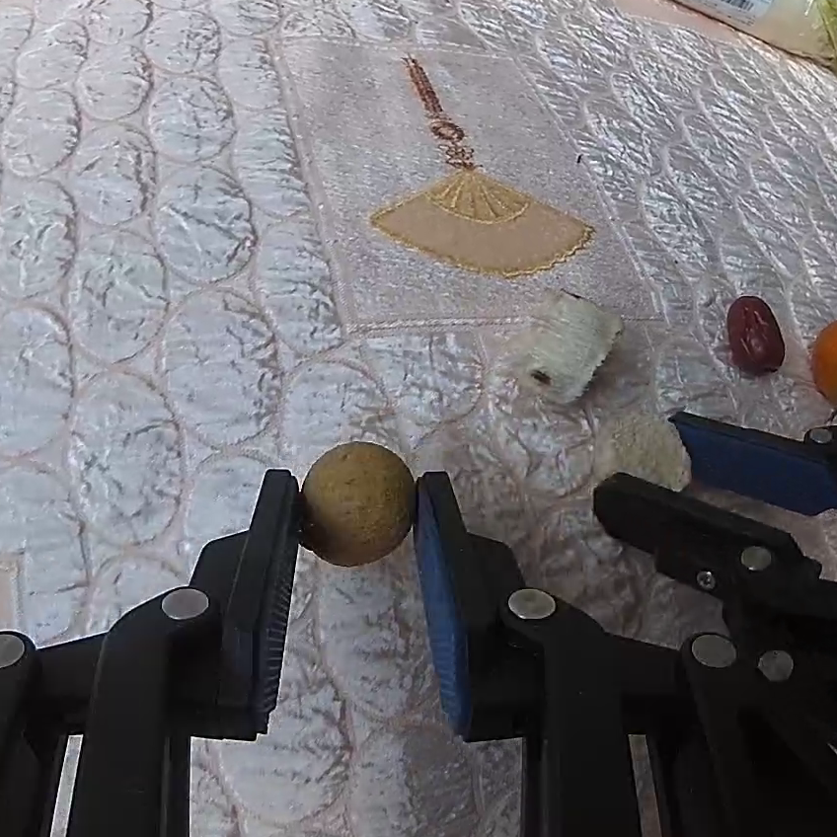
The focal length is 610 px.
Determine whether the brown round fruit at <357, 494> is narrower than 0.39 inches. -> No.
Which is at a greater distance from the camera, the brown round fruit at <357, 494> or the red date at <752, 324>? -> The red date.
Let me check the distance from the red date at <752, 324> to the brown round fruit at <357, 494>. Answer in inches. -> 5.9 inches.
